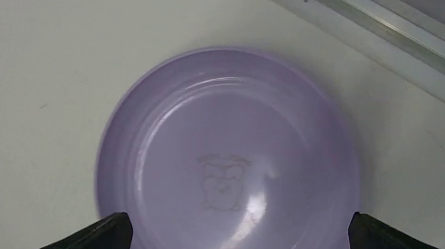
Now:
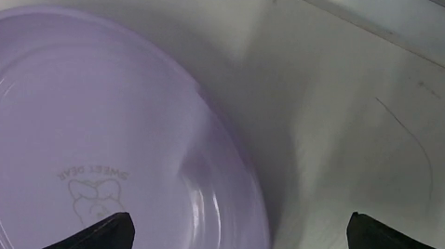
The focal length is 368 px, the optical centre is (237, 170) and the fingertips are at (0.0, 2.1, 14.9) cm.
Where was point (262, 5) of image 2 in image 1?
[366, 69]
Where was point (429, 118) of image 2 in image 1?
out of view
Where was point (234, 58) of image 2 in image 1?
[345, 95]
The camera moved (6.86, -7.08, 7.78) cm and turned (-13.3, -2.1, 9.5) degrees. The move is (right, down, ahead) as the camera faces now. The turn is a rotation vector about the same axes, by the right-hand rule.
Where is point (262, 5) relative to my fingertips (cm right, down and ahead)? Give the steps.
Same point in image 1: (366, 69)
Lens distortion: small
Without the rotation = (366, 69) rotated by (13.3, 2.1, -9.5) degrees = (368, -58)
Disparity in x = 368 − 262 = 106 px
Pixels from centre = 368 − 237 = 131 px
Depth = (focal length × move right − pixels from centre × move ahead) ÷ disparity = (368 × 6.86 − 131 × 7.78) ÷ 106 = (2524.48 − 1019.18) ÷ 106 = 1505.3 ÷ 106 = 14.2 cm
Right of the camera = (x − centre x) × depth ÷ focal length = (262 − 237) × 14.2 ÷ 368 = 1.0 cm
Down from the camera = (y − centre y) × depth ÷ focal length = (5 − 170) × 14.2 ÷ 368 = -6.4 cm
Offset = (right, down, depth) − fingertips = (1.0, -6.4, 14.2) − (0.0, 2.1, 14.9) = (1.0, -8.5, -0.7) cm
Between the fingers? no
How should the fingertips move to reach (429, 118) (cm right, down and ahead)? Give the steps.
Same point in image 1: out of view, so can't triangulate
Depth by eye ≈ 13.5 cm
Right of the camera = (x − centre x) × depth ÷ focal length = (429 − 237) × 13.5 ÷ 368 = 7.0 cm
Down from the camera = (y − centre y) × depth ÷ focal length = (118 − 170) × 13.5 ÷ 368 = -1.9 cm
Offset = (right, down, depth) − fingertips = (7.0, -1.9, 13.5) − (0.0, 2.1, 14.9) = (7.0, -4.0, -1.4) cm
Between the fingers? no
